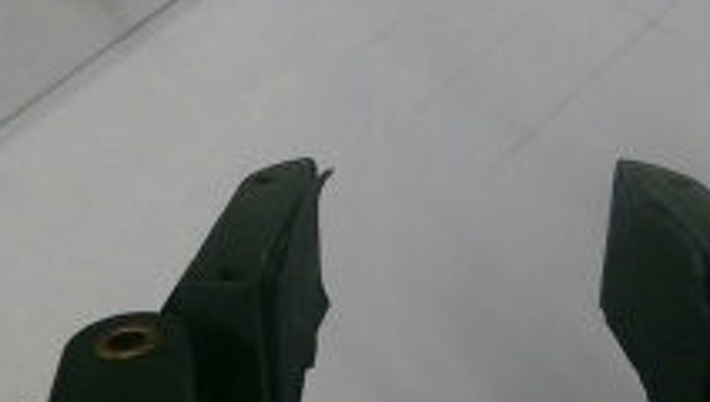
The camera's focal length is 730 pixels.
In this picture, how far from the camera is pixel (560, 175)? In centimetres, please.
Pixel (560, 175) sits about 19.5 centimetres away.
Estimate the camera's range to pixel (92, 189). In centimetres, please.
Pixel (92, 189) sits about 22.5 centimetres away.
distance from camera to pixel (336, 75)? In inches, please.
About 9.0 inches from the camera.
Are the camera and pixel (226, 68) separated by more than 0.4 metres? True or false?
false
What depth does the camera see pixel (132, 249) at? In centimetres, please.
It's 21.2 centimetres away.
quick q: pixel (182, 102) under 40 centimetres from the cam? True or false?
true
